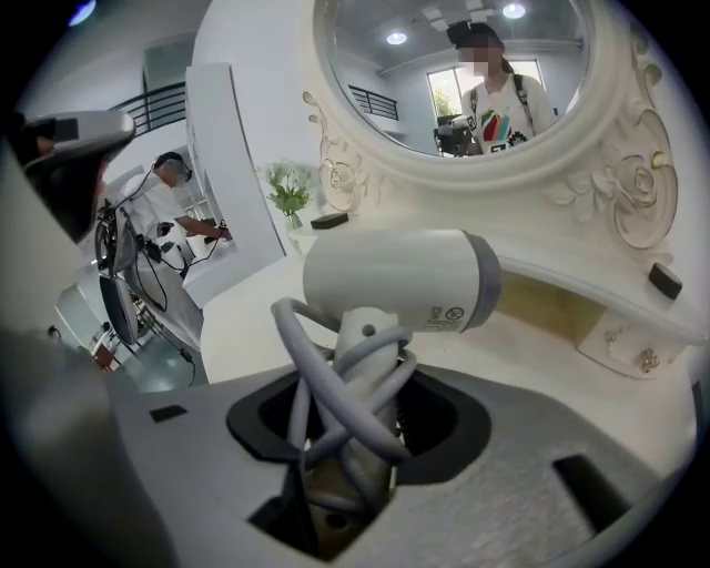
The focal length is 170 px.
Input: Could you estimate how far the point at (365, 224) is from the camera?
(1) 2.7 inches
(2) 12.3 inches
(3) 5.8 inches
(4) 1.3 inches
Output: (2)
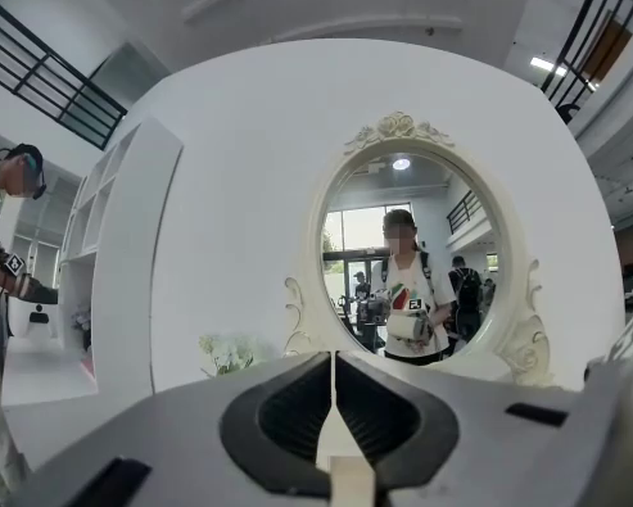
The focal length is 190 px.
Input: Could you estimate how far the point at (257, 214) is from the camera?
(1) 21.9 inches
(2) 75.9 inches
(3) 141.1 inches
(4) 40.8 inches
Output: (1)
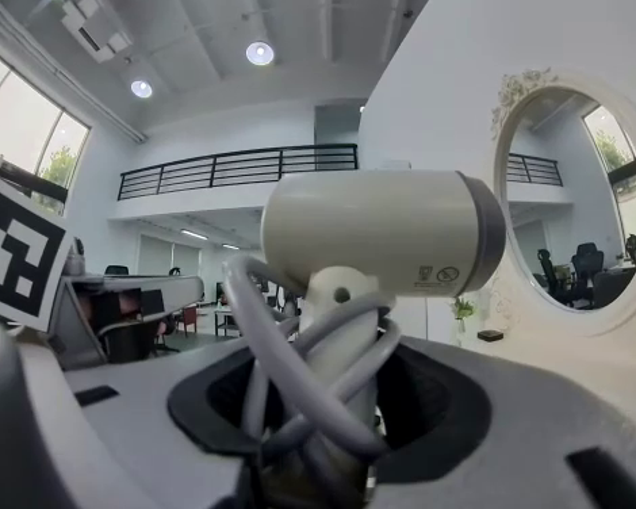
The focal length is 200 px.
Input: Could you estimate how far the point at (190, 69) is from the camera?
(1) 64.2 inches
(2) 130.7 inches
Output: (2)
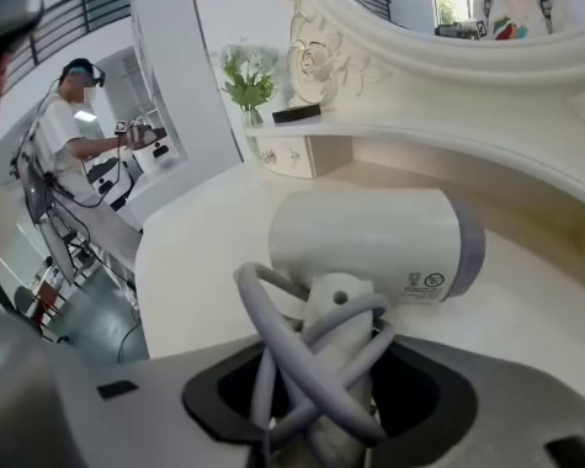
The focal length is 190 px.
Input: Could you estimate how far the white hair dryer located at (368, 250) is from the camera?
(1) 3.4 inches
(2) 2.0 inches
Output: (1)
